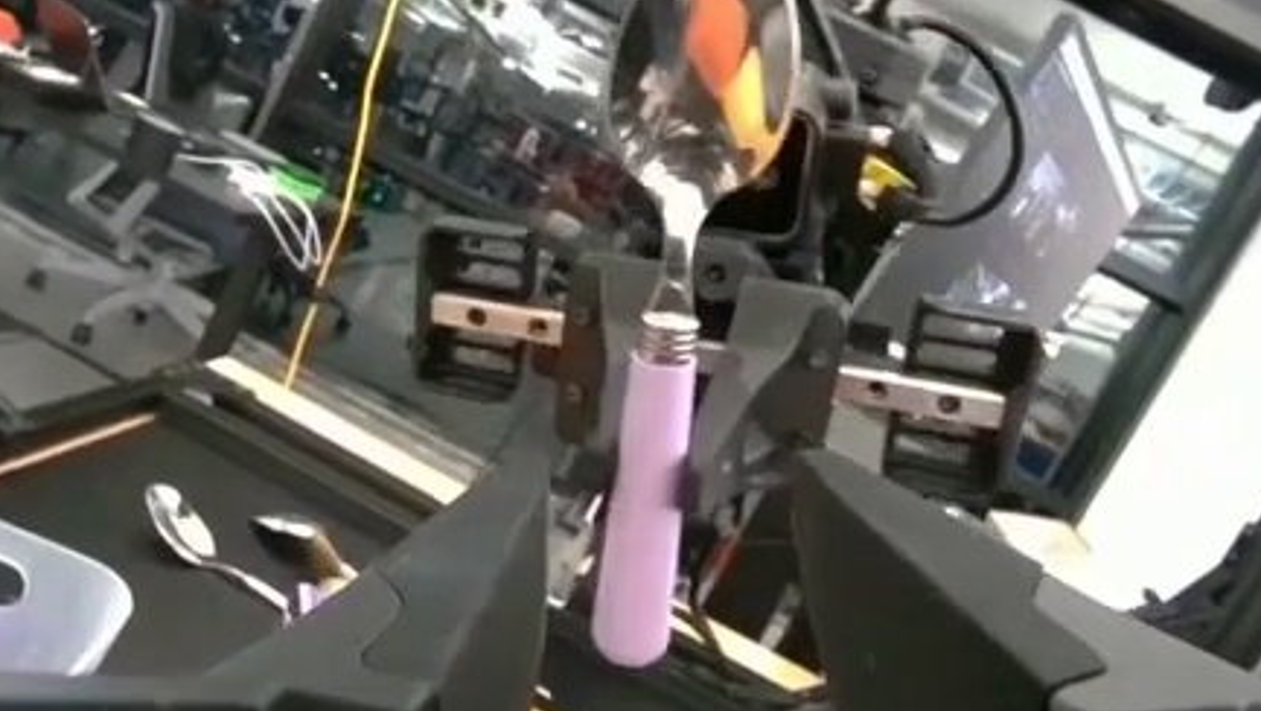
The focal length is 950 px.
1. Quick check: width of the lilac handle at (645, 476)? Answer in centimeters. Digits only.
1.6
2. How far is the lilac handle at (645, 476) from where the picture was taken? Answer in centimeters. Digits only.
20.3
